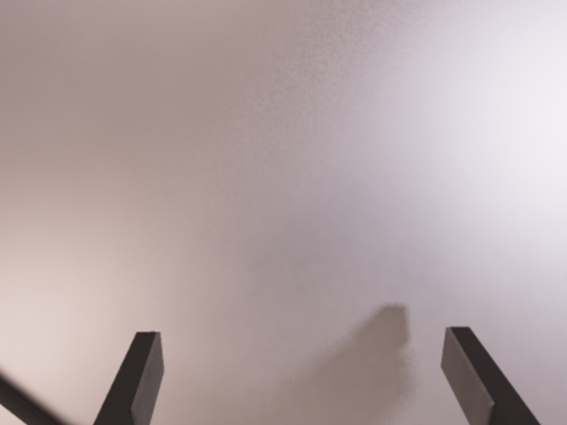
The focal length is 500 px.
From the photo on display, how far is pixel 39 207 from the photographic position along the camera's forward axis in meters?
0.177

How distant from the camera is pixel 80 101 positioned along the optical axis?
0.558ft

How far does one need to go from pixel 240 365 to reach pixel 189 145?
0.079 metres

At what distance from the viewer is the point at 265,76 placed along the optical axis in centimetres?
16.1

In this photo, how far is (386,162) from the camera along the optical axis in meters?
0.161

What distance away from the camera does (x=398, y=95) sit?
0.157 metres

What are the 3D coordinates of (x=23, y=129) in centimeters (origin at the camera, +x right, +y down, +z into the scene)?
(-9.3, -3.0, 17.4)

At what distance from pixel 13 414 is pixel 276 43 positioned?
16.4cm

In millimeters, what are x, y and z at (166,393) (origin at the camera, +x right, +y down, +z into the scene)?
(-43, 66, 181)

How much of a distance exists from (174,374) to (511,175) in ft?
0.436

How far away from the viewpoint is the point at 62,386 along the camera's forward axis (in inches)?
7.31

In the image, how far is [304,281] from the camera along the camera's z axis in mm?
169

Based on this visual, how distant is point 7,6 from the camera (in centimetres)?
16.8

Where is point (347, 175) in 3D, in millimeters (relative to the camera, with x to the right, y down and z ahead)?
(21, -12, 163)

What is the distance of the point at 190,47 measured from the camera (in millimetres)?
163

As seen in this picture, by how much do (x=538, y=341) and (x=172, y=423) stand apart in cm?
12.9
